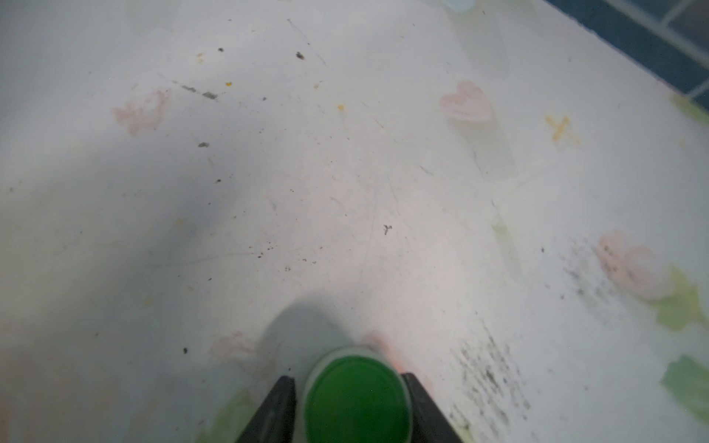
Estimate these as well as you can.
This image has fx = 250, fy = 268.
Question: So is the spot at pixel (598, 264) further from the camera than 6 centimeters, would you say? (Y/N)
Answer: Y

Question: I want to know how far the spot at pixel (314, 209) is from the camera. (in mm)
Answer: 122 millimeters

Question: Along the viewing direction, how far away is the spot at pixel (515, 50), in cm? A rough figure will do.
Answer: 18 centimeters

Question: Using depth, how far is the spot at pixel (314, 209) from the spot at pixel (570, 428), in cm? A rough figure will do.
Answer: 14 centimeters

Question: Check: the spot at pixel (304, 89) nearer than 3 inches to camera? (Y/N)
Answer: N

